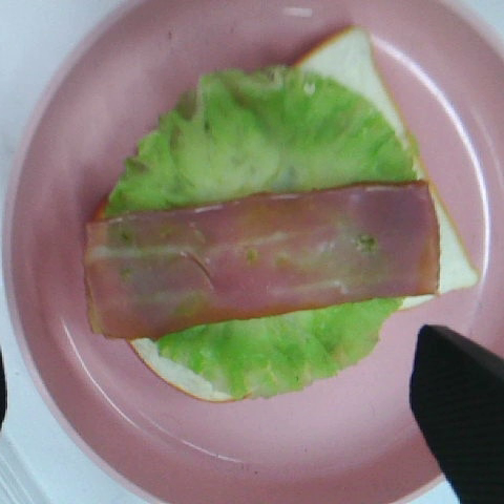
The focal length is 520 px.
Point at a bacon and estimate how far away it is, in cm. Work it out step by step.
Location: (259, 254)
Edges: (87, 284), (437, 231)
Apparent span = sqrt((437 - 87)**2 + (284 - 231)**2) = 354 px
Real span ~ 12.4 cm
Depth = focal length * real span / apparent span = 520 * 12.4 / 354 = 18.2 cm
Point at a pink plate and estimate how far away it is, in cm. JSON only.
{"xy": [341, 440], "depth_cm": 22.7}
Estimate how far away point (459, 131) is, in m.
0.209
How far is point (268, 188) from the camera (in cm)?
18.8
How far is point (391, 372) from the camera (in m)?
0.228
